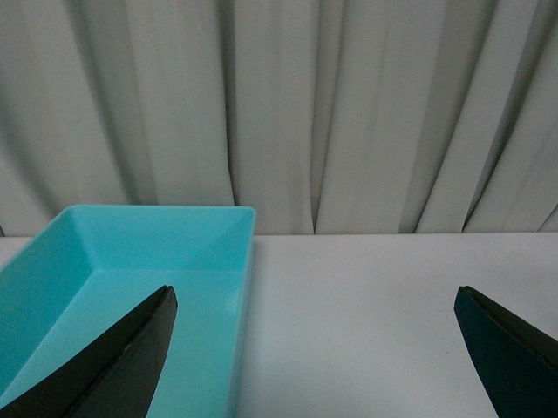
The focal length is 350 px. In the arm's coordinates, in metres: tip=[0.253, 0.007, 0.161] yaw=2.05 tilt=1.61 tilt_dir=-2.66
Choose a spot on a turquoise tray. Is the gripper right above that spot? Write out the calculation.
Turquoise tray: pixel (132, 262)
Where the gripper would land: below the image
Error right in the image: about -0.207 m
Error up in the image: about 0.313 m
Image right, in the arm's axes = (cos(yaw), sin(yaw)) = (cos(2.05), sin(2.05)) = (-0.461, 0.887)
Image up, in the arm's axes = (-sin(yaw), cos(yaw)) = (-0.887, -0.461)
Move = error right * image right + error up * image up = -0.207 * (-0.461, 0.887) + 0.313 * (-0.887, -0.461) = (-0.182, -0.328) m
New position = tip + move = (0.253, 0.007) + (-0.182, -0.328) = (0.071, -0.321) m
Length of the move = sqrt((-0.182)^2 + (-0.328)^2) = 0.375 m
Lined up (within 0.02 m)? 0.375 >= 0.02, so no
